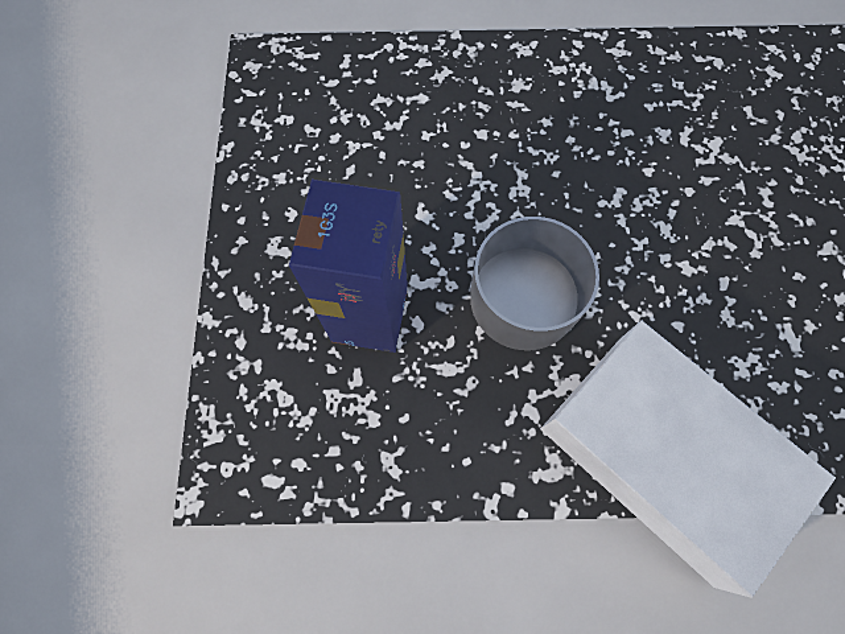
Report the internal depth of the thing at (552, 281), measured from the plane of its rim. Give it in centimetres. 3.9 centimetres
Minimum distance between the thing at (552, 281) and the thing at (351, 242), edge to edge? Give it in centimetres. 4.1 centimetres
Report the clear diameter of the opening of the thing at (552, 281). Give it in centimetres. 6.9 centimetres
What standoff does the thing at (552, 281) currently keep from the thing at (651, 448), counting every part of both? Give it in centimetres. 2.6 centimetres
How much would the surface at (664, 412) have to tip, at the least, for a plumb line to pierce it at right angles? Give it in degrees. 0 deg
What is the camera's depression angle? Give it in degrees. 71 deg
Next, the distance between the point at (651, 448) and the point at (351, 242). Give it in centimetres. 19.2 centimetres
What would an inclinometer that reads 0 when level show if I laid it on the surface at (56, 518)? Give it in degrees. 0 deg
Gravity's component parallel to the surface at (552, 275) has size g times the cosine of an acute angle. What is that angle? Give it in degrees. 90 deg
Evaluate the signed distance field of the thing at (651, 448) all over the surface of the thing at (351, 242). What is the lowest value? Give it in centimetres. 10.1 centimetres
